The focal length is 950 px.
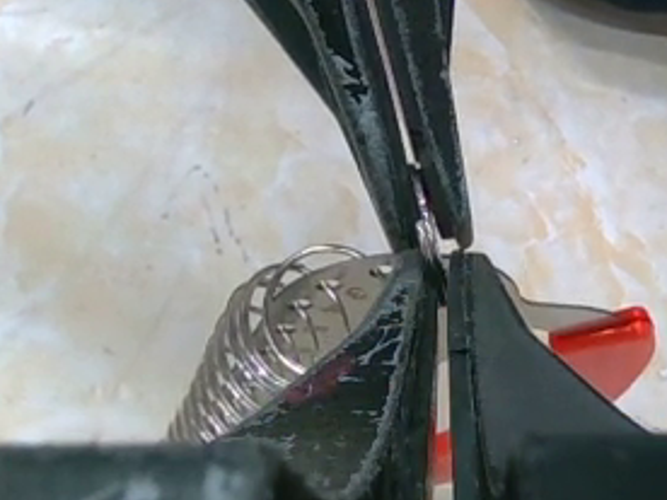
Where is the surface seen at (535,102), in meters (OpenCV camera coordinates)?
(0.080, -0.059, 0.369)

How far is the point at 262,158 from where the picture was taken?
1.102 ft

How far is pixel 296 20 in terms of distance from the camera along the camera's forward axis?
6.72 inches

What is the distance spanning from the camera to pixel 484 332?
10.8 cm

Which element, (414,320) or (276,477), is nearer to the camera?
(276,477)

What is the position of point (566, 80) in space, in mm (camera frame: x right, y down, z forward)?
(95, -69, 376)

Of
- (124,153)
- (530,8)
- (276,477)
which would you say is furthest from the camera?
(530,8)

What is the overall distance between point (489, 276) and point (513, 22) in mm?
279

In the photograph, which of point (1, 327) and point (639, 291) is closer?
point (1, 327)

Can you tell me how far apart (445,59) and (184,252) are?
0.187 metres

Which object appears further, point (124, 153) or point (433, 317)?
point (124, 153)

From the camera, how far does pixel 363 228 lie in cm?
33.0

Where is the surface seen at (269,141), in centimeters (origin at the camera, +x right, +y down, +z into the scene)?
(-2.2, -3.9, 34.0)

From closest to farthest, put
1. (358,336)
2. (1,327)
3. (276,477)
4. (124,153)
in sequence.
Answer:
(276,477), (358,336), (1,327), (124,153)

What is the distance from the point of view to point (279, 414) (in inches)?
3.50

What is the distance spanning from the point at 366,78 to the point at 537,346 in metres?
0.054

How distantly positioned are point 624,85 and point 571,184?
6.1 cm

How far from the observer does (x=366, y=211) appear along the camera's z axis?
333 mm

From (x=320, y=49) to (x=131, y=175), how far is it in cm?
19.7

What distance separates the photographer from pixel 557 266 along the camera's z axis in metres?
0.335

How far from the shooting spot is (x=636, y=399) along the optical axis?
1.037ft

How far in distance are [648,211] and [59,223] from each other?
21.0 cm

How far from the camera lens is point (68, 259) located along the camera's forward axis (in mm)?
308
